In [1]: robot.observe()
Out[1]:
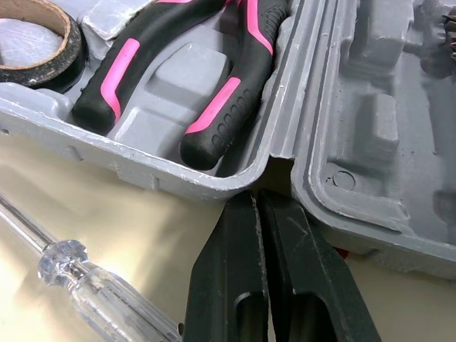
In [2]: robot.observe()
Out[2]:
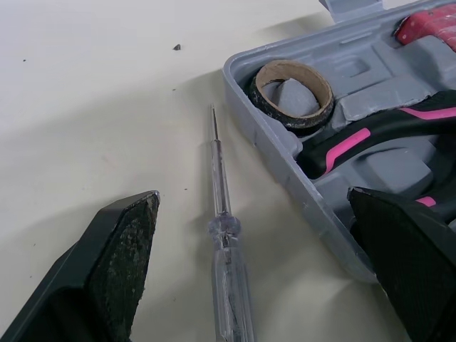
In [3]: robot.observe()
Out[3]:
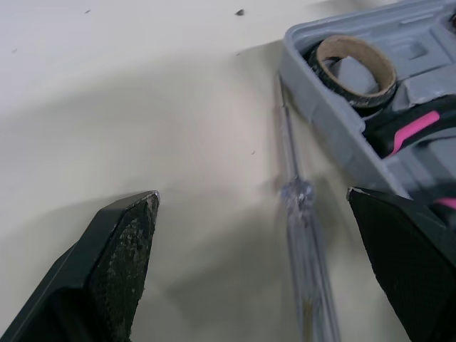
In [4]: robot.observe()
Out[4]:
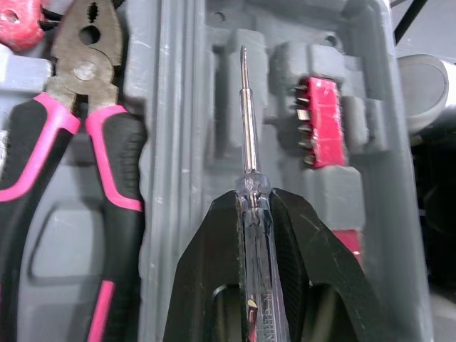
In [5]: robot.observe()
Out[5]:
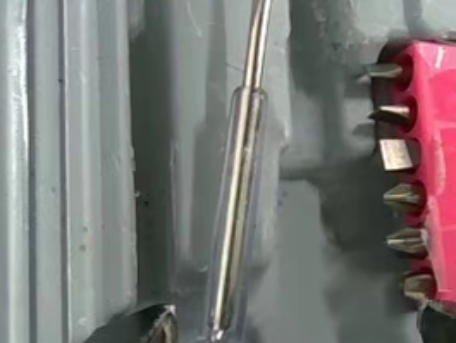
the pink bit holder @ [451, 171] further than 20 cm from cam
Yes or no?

no

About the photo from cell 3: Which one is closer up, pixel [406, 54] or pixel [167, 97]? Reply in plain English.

Looking at pixel [406, 54] and pixel [167, 97], the camera sits closer to pixel [167, 97].

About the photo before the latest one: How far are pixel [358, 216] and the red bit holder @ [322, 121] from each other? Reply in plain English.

In the real scene, pixel [358, 216] and the red bit holder @ [322, 121] are separated by 4.8 cm, point to point.

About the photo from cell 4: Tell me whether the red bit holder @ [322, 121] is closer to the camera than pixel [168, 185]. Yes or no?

no

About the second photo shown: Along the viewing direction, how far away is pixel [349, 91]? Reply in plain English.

In camera coordinates, pixel [349, 91] has a depth of 14.3 cm.

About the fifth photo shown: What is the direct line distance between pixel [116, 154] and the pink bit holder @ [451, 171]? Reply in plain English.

A string stretched from pixel [116, 154] to the pink bit holder @ [451, 171] would measure 5.5 cm.

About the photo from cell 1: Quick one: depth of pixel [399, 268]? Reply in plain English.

The estimated depth of pixel [399, 268] from the camera is 8.6 cm.

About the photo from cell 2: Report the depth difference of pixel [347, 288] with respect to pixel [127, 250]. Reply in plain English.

Along the viewing axis, pixel [347, 288] lies beyond pixel [127, 250] by 2.9 cm.

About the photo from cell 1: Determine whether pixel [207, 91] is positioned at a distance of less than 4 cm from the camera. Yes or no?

no

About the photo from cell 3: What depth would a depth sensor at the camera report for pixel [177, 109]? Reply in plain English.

Pixel [177, 109] lies at roughly 12.1 cm from the camera.

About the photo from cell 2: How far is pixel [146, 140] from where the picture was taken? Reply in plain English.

Along the camera's viewing axis, pixel [146, 140] is 12.9 cm out.

